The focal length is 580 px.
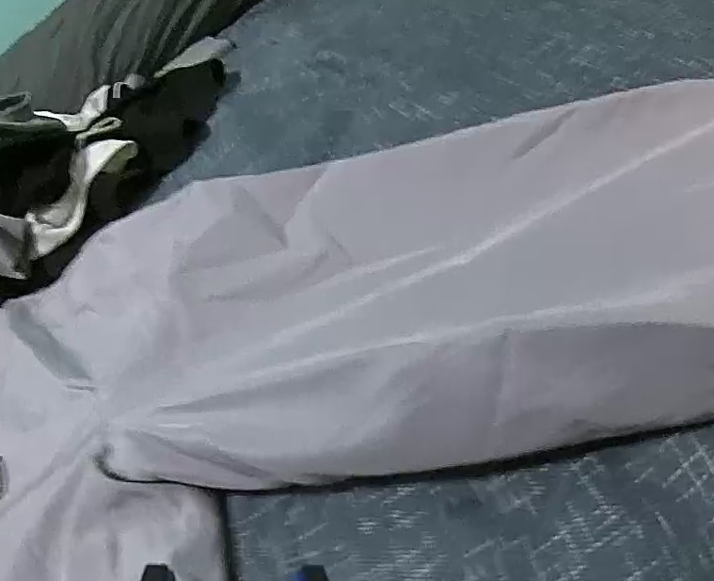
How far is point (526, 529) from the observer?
143 millimetres

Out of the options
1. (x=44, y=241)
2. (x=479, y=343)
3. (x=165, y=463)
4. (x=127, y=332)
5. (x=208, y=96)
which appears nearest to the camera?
(x=479, y=343)

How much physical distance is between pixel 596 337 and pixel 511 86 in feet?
0.667

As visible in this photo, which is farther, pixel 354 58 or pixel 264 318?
pixel 354 58

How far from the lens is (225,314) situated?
23.9cm

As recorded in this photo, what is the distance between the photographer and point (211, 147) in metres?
0.452

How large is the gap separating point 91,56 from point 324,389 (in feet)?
2.231

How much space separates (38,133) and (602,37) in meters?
0.450

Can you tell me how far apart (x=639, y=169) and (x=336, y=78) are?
0.281 metres

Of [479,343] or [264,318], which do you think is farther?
[264,318]

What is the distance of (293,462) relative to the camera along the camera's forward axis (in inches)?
6.56

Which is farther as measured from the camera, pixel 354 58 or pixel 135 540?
pixel 354 58

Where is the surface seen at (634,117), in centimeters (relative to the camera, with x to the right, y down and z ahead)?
(10.7, -7.1, 19.7)

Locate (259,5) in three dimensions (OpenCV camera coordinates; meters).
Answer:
(-0.104, -0.380, 0.689)

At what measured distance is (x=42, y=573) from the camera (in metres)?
0.182

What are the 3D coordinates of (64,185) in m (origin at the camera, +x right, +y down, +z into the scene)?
(-0.228, -0.095, 0.423)

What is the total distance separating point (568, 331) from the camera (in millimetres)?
133

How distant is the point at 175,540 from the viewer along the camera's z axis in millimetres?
175

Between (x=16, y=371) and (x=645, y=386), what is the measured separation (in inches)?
13.25

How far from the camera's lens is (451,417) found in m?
0.148

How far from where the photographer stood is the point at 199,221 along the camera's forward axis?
0.896 feet

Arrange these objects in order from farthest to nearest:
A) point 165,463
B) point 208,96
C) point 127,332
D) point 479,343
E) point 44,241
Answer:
point 208,96, point 44,241, point 127,332, point 165,463, point 479,343
